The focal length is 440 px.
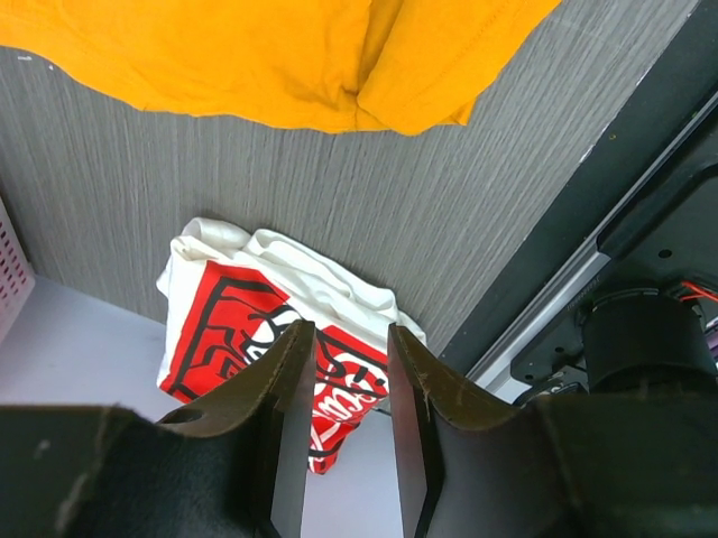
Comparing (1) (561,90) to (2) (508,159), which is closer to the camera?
(1) (561,90)

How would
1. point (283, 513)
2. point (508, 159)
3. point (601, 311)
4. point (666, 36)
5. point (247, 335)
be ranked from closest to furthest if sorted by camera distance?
point (283, 513)
point (666, 36)
point (508, 159)
point (601, 311)
point (247, 335)

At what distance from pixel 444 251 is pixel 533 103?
0.108 meters

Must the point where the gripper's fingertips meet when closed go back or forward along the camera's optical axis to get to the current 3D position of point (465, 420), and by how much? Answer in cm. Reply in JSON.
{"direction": "back", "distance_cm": 8.6}

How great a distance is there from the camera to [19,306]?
41.8cm

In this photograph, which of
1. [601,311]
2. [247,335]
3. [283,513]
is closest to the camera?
[283,513]

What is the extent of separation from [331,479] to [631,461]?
0.479 m

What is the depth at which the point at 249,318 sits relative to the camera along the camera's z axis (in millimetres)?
353

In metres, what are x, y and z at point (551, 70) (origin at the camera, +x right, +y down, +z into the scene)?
(0.090, -0.095, 0.205)

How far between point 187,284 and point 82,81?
14.3 cm

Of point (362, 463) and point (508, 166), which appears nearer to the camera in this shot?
point (508, 166)

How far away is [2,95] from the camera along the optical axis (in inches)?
11.79

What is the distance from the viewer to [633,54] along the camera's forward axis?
7.56 inches

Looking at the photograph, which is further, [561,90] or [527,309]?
[527,309]

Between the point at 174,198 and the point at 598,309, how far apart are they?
0.297 m

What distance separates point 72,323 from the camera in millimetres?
479

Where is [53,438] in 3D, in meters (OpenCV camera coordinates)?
(-0.023, 0.012, 0.032)

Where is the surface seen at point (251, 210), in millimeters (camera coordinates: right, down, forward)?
(-77, -44, 312)

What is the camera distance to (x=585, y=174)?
24.3cm

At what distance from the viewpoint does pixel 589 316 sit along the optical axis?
10.69 inches

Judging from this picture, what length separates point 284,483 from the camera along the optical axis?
8.5cm

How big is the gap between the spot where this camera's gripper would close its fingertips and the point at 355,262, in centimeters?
17.4

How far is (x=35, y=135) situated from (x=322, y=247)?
0.224 metres

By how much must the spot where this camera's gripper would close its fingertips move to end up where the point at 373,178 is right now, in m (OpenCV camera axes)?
(0.011, -0.075, 0.120)

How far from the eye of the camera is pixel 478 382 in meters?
0.380

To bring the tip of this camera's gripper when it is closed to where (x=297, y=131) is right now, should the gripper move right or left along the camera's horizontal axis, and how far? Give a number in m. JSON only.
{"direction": "left", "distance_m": 0.034}

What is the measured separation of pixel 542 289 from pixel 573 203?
7.4 cm
